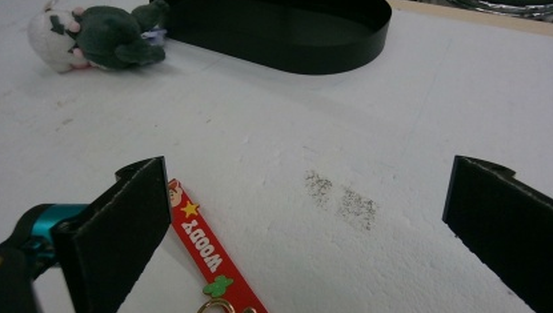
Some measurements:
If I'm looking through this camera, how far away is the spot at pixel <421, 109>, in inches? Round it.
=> 9 inches.
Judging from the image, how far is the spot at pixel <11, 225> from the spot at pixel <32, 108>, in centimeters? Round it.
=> 13 centimeters.
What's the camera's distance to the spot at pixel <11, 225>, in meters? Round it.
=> 0.18 meters.
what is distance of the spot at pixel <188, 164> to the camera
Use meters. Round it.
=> 0.21 meters.
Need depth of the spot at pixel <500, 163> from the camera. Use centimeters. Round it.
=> 20 centimeters.
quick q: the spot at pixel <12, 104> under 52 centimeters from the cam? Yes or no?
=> Yes.
